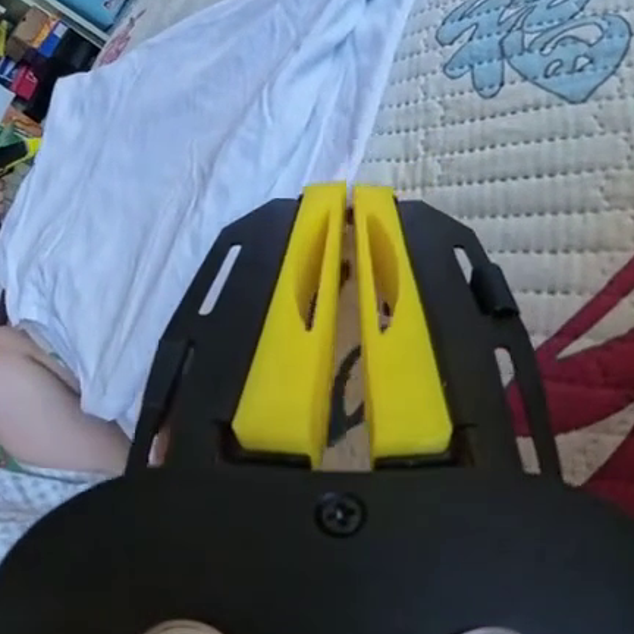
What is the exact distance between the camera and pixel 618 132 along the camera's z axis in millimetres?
108

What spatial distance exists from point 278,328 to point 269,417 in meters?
0.018

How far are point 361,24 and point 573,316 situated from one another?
18.8cm

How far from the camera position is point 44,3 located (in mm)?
1407

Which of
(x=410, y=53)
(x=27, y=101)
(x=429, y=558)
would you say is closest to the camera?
(x=429, y=558)

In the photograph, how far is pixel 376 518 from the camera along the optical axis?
0.053 m

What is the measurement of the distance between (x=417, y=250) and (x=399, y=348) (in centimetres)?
2.7

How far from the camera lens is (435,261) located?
0.292 ft

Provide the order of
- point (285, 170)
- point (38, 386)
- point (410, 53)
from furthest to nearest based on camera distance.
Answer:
point (38, 386), point (285, 170), point (410, 53)

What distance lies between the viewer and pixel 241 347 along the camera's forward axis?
0.078m

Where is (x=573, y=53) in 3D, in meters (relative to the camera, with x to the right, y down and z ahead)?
(0.100, -0.096, 0.117)

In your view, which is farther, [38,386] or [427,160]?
[38,386]

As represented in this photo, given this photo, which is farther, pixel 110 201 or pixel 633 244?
pixel 110 201

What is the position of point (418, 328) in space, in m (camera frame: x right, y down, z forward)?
(0.019, 0.003, 0.079)

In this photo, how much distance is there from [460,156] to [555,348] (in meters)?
0.083

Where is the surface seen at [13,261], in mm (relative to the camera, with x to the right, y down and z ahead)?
(-387, -45, 451)

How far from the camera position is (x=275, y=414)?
0.231 feet

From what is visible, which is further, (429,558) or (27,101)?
(27,101)

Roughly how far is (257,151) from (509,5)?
146 millimetres

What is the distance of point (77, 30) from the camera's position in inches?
61.66

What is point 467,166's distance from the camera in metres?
0.146

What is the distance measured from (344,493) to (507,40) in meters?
0.177

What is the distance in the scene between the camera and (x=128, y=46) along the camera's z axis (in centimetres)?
48.1
